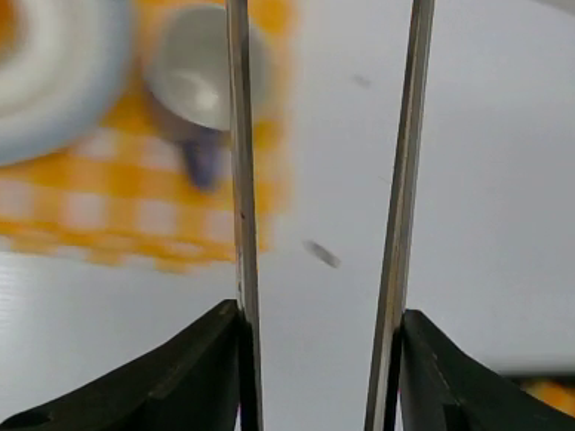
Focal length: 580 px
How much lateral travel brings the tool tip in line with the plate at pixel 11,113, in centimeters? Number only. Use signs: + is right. -21.3
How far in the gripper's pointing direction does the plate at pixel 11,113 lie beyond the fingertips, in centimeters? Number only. 22.7
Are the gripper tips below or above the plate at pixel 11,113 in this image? below
